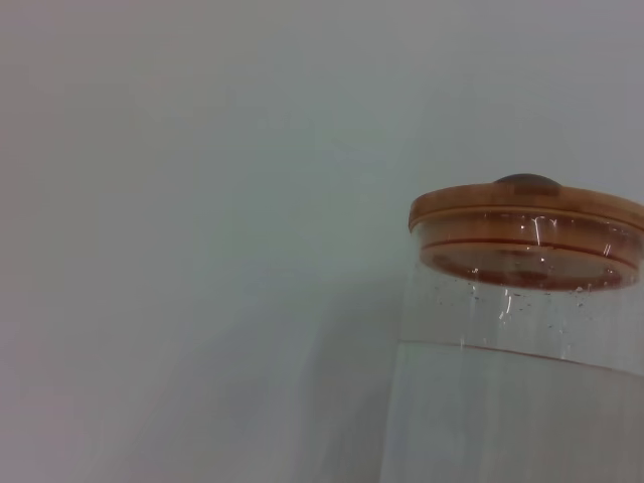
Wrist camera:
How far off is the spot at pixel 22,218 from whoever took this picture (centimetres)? 46 cm
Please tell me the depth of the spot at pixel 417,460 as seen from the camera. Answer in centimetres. 34 cm
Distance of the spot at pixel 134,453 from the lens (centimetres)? 43 cm
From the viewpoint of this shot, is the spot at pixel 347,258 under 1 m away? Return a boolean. true
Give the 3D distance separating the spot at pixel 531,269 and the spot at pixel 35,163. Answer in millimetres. 365 mm
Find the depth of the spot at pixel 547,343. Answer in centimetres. 33 cm
